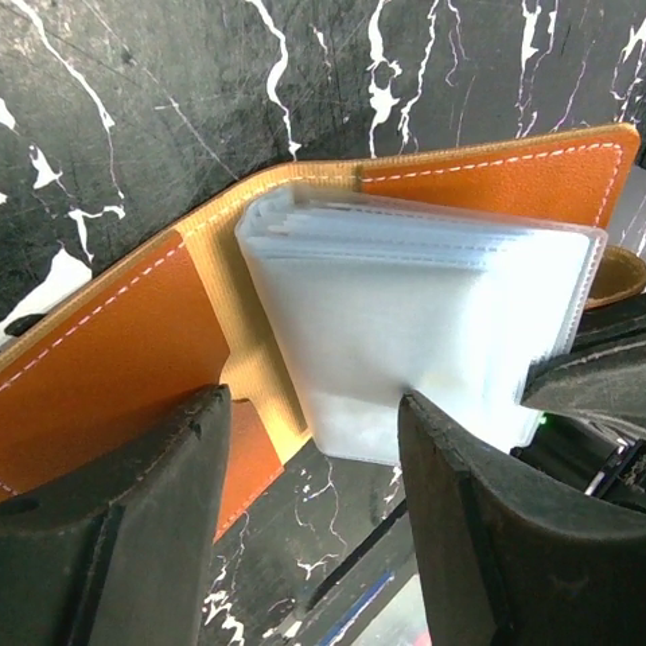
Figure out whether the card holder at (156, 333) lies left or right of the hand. left
